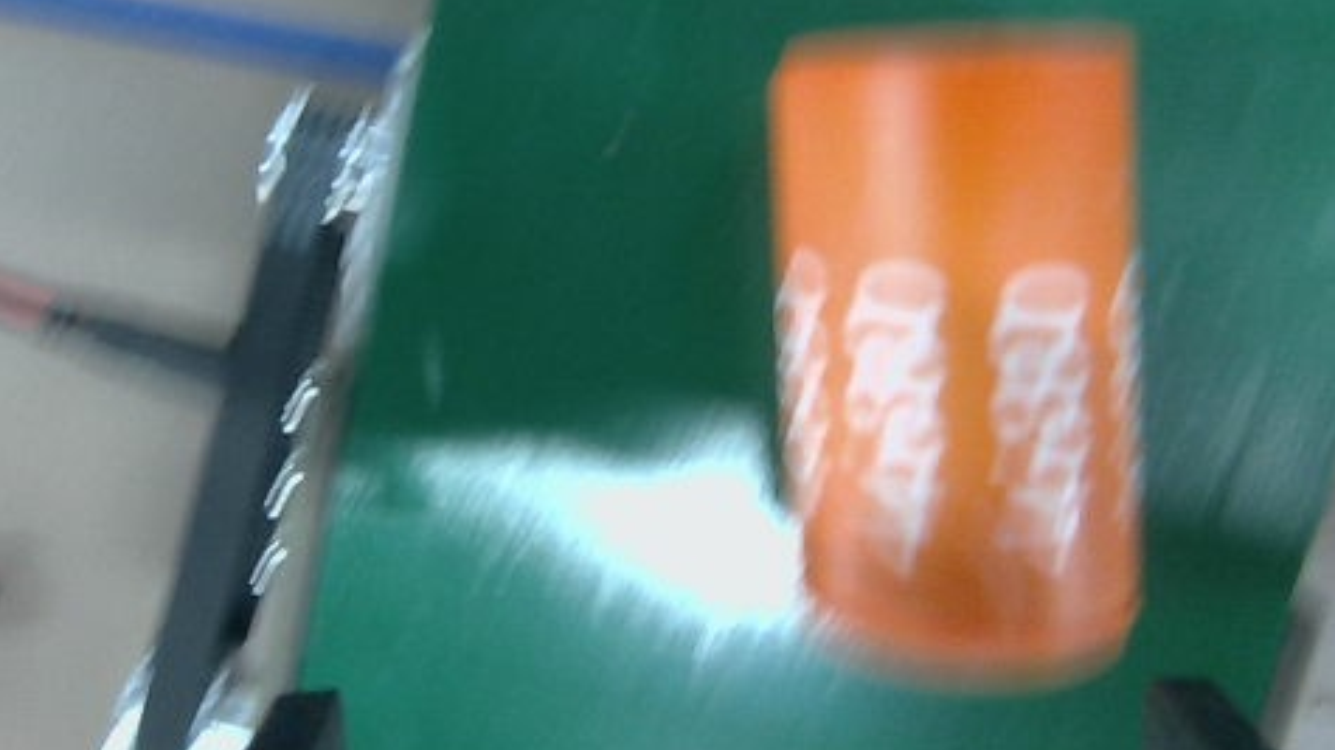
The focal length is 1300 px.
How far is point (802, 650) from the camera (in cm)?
20.2
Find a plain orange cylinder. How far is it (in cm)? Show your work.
Pixel: (951, 158)
Endpoints: (779, 357), (1136, 352)
Apparent size = √((1136 - 779)² + (357 - 352)²) = 357 px
True size ≈ 4.6 cm
Distance from the camera = focal length × true size / apparent size = 1300 × 4.6 / 357 = 16.8 cm
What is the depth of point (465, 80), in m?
0.194
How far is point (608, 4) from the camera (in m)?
0.192
